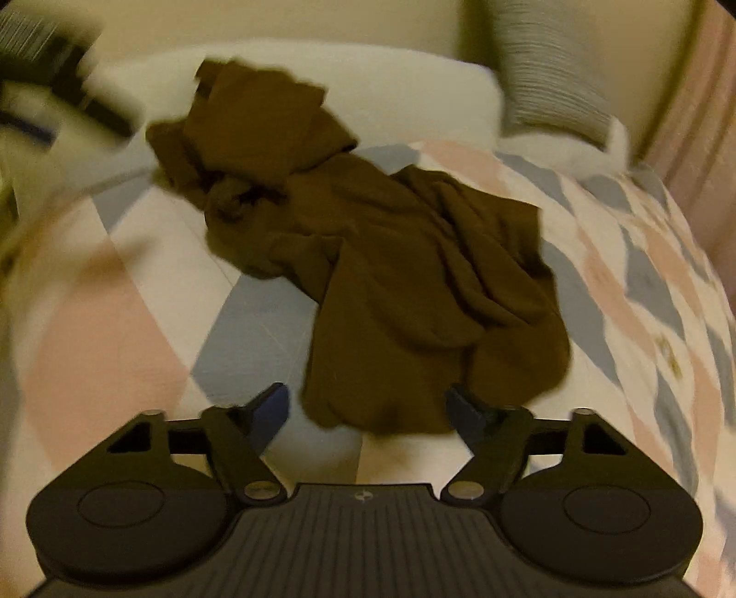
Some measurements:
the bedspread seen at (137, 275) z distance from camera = 20.7 centimeters
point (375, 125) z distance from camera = 42.1 centimeters
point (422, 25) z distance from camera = 50.8 centimeters
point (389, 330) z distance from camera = 23.5 centimeters
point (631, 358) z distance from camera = 26.9 centimeters
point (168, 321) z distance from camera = 20.0 centimeters
